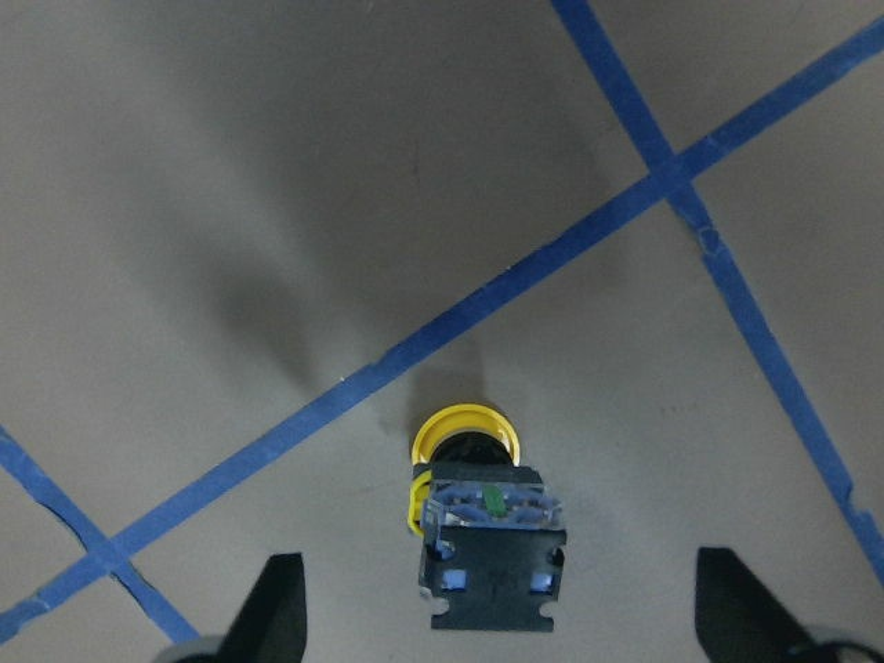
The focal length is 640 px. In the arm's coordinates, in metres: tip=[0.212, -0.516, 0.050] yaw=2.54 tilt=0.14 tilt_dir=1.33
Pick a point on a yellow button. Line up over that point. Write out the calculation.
Yellow button: at (484, 518)
Where the gripper would land: (493, 555)
Gap right in the image ≈ -0.002 m
Gap up in the image ≈ 0.008 m
Image right, in the arm's axes = (cos(yaw), sin(yaw)) = (cos(2.54), sin(2.54)) = (-0.824, 0.566)
Image up, in the arm's axes = (-sin(yaw), cos(yaw)) = (-0.566, -0.824)
Move = gap right * image right + gap up * image up = -0.002 * (-0.824, 0.566) + 0.008 * (-0.566, -0.824) = (-0.003, -0.008) m
Goal = tip + move = (0.212, -0.516) + (-0.003, -0.008) = (0.209, -0.524) m
Length of the move = sqrt((-0.003)^2 + (-0.008)^2) = 0.009 m
Already lined up (within 0.02 m)? 0.009 < 0.02, so yes
